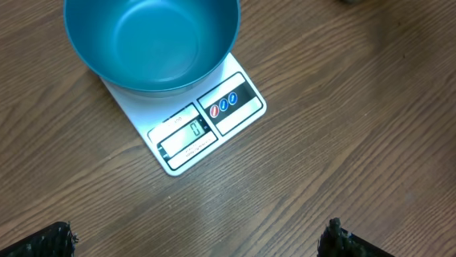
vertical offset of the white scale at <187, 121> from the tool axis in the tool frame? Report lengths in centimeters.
Down by 4.0 cm.
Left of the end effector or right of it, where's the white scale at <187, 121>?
Left.
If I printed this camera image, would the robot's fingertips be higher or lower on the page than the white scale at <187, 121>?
Lower.
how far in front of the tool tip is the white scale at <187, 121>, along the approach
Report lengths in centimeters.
22.4 cm.
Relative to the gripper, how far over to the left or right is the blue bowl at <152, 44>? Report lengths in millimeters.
Left by 57 mm.
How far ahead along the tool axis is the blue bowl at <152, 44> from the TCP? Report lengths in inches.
10.2 in.
